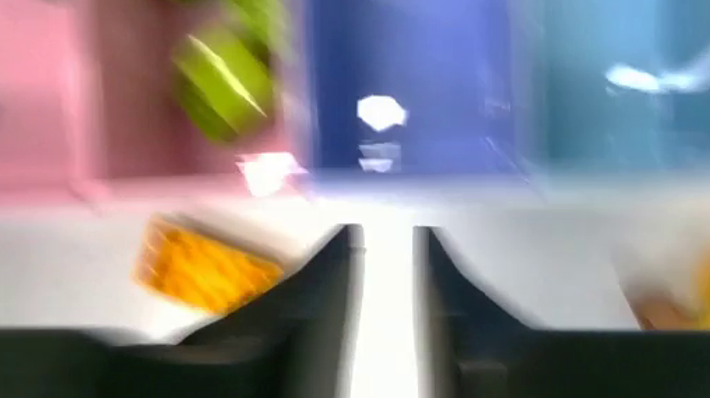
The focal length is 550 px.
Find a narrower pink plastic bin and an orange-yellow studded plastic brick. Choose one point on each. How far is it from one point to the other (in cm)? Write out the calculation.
Narrower pink plastic bin: at (80, 123), depth ≈ 18.4 cm
Orange-yellow studded plastic brick: at (194, 270), depth ≈ 24.0 cm
Difference in the image plane ≈ 6.2 cm
Depth difference = 24.0 − 18.4 = 5.6 cm
Total distance = √(difference in the image plane² + depth difference²) = √(6.2² + 5.6²) = 8.4 cm
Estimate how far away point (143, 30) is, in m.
0.221
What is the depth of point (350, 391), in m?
0.259
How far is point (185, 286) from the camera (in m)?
0.241
